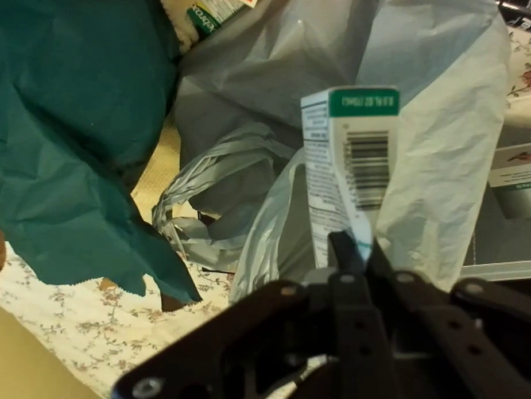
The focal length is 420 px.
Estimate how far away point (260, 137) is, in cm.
36.7
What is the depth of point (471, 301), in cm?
11.6
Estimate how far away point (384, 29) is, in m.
0.330
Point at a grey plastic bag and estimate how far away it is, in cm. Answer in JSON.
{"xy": [249, 150], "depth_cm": 35.7}
